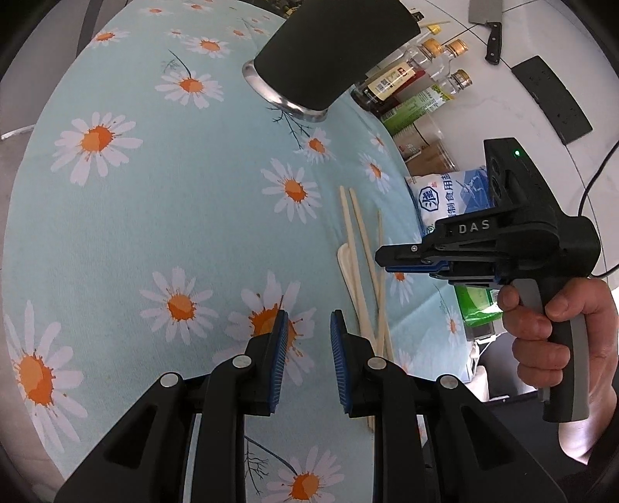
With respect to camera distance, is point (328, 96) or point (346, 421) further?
point (328, 96)

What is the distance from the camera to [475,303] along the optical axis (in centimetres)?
32.0

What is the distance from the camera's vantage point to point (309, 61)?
0.543 feet

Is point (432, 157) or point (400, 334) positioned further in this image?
point (432, 157)

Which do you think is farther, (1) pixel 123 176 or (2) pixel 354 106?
(2) pixel 354 106

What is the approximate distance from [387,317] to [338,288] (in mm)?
62

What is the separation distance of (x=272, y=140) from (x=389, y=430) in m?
0.20

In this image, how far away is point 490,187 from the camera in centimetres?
17.5

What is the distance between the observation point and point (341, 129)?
0.896 ft

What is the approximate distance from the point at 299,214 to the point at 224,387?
0.13 m

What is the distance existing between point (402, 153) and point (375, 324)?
0.32 meters

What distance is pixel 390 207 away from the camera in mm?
274

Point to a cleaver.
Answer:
[487, 23]

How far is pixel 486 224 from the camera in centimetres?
11.3

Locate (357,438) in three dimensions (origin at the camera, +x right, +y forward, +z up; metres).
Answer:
(0.033, 0.133, -0.129)

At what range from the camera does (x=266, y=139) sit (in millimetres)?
177

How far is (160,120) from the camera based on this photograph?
0.12 metres

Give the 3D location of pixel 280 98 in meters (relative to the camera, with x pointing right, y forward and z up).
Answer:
(-0.031, 0.201, 0.161)
